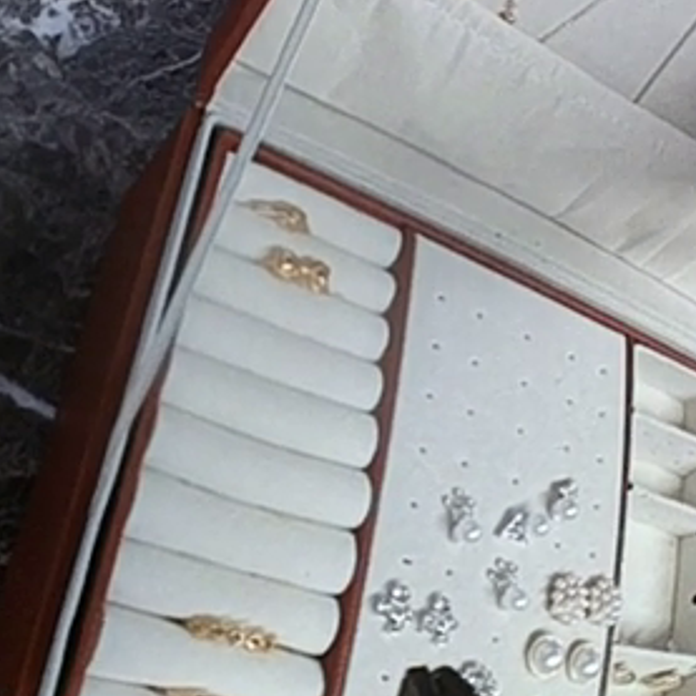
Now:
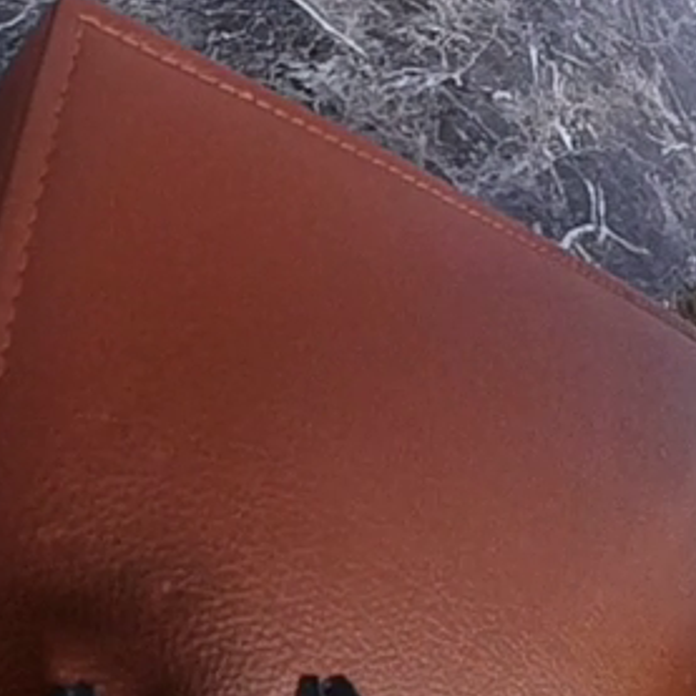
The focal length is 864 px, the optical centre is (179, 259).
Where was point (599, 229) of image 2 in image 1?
out of view
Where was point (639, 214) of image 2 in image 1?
out of view
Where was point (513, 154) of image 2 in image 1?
hidden
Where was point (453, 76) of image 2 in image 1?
hidden
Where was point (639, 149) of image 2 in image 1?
out of view
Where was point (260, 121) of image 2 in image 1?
moved
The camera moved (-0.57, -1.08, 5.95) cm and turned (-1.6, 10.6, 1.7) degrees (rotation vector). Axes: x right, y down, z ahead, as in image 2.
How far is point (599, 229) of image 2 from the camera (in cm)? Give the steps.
Same point in image 1: out of view, so can't triangulate
Depth ≈ 37.1 cm
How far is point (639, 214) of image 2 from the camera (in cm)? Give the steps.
Same point in image 1: out of view, so can't triangulate
Depth ≈ 40.0 cm
